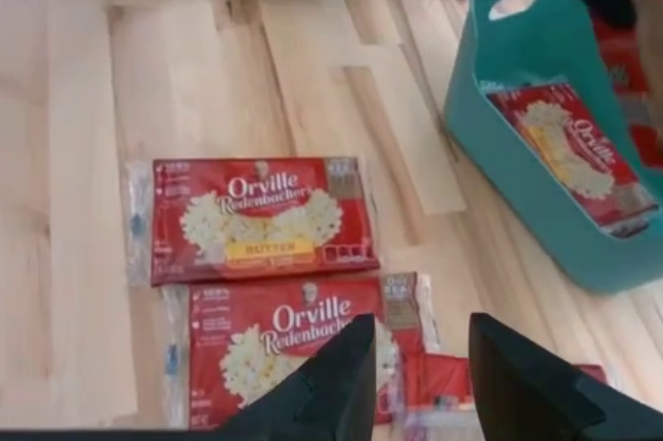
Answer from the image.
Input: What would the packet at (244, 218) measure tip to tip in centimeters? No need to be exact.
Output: 18 cm
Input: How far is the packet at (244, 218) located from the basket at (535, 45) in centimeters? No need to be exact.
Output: 33 cm
